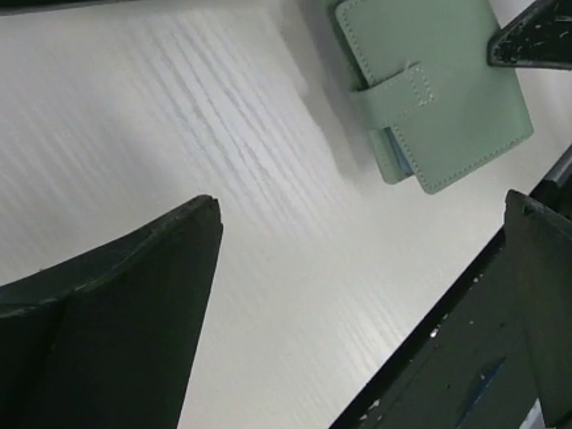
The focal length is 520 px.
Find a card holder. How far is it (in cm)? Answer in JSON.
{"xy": [412, 20], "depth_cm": 24.4}
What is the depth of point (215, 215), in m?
0.146
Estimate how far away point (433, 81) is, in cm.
25.2
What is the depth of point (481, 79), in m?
0.260
